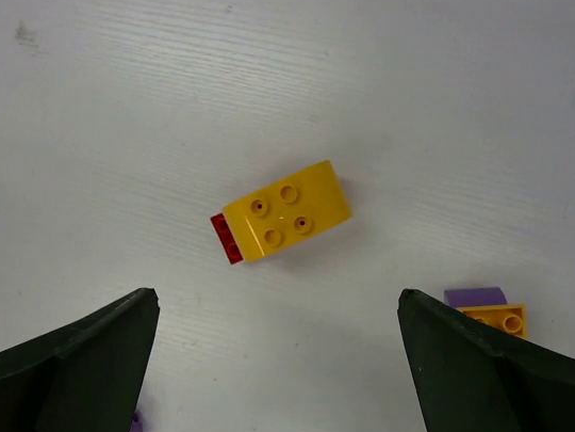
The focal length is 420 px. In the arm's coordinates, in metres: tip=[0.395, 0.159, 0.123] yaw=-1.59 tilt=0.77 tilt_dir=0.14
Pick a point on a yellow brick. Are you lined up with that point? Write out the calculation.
Yellow brick: pixel (304, 204)
Where the gripper would land, going straight down: (307, 254)
Offset right in the image ~ 0.004 m
Offset up in the image ~ 0.032 m
Image right, in the arm's axes = (cos(yaw), sin(yaw)) = (cos(-1.59), sin(-1.59)) = (-0.019, -1.000)
Image up, in the arm's axes = (-sin(yaw), cos(yaw)) = (1.000, -0.019)
Move = offset right * image right + offset up * image up = 0.004 * (-0.019, -1.000) + 0.032 * (1.000, -0.019) = (0.032, -0.005) m
Goal = tip + move = (0.395, 0.159) + (0.032, -0.005) = (0.427, 0.154) m
Length of the move = sqrt(0.032**2 + (-0.005)**2) = 0.032 m
Lined up (within 0.02 m)? 0.032 >= 0.02, so no
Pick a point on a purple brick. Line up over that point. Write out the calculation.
Purple brick: pixel (483, 297)
Where the gripper would land, going straight down: (307, 254)
Offset right in the image ~ 0.102 m
Offset up in the image ~ -0.023 m
Image right, in the arm's axes = (cos(yaw), sin(yaw)) = (cos(-1.59), sin(-1.59)) = (-0.019, -1.000)
Image up, in the arm's axes = (-sin(yaw), cos(yaw)) = (1.000, -0.019)
Move = offset right * image right + offset up * image up = 0.102 * (-0.019, -1.000) + (-0.023) * (1.000, -0.019) = (-0.025, -0.102) m
Goal = tip + move = (0.395, 0.159) + (-0.025, -0.102) = (0.370, 0.057) m
Length of the move = sqrt((-0.025)**2 + (-0.102)**2) = 0.105 m
Already lined up (within 0.02 m)? 0.105 >= 0.02, so no
